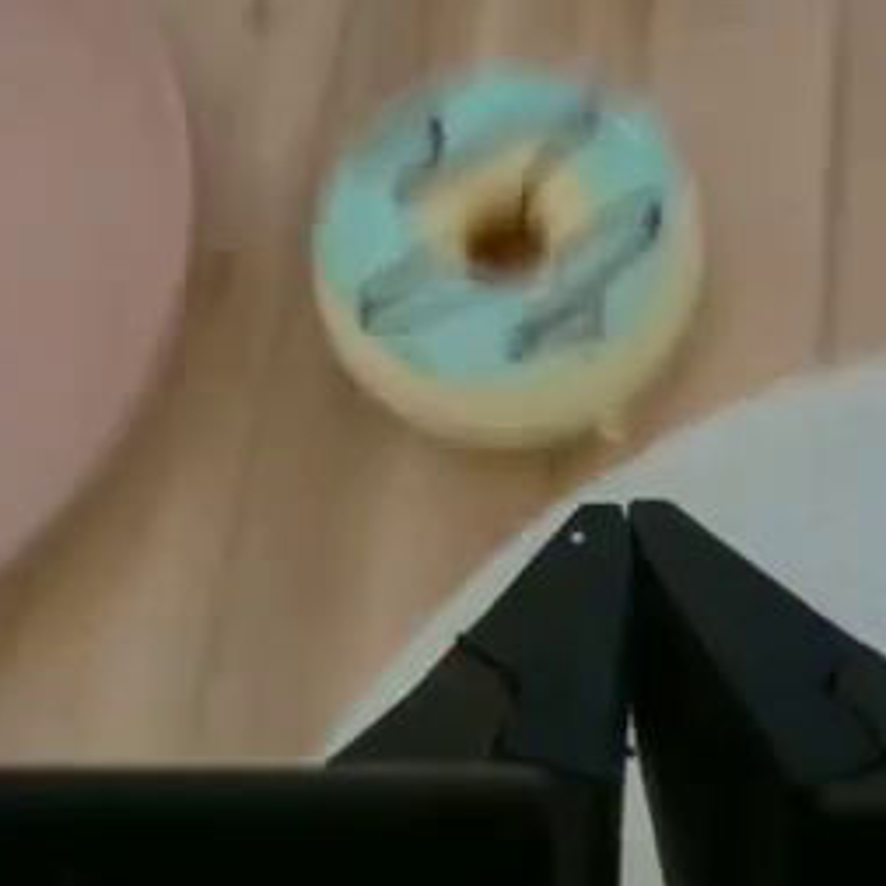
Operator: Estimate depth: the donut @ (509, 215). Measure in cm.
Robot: About 23.3 cm.
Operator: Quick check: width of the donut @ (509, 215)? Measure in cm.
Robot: About 7.8 cm.
